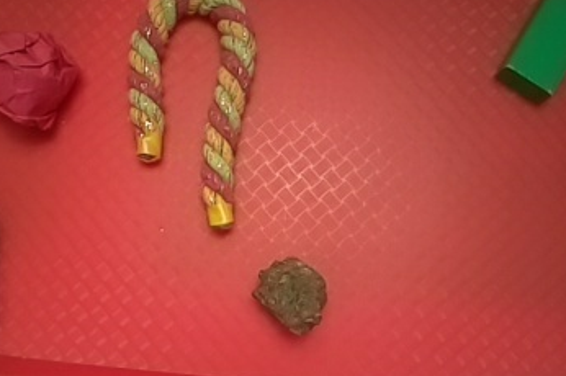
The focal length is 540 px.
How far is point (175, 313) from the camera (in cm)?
28.5
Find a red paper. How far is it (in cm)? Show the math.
Position in the image: (25, 72)
Opposite edges: (4, 114), (47, 33)
Size in pixels = √((47 − 4)² + (114 − 33)²) = 92 px
True size ≈ 4.6 cm
Depth = focal length × true size ÷ size in pixels = 540 × 4.6 ÷ 92 = 27.0 cm
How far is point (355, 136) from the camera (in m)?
0.29
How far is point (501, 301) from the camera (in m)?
0.28
